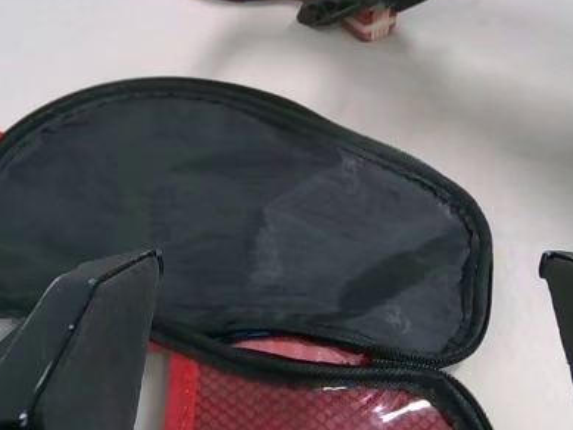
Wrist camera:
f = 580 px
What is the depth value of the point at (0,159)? 31.6 cm
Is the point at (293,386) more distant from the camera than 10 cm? yes
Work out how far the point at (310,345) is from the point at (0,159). 19.8 cm
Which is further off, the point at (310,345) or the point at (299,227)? the point at (299,227)
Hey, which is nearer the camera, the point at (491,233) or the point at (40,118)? the point at (491,233)
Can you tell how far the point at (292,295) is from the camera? 25.9 cm
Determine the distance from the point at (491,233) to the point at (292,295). 10.3 cm
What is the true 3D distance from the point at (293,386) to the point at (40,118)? 22.3 cm
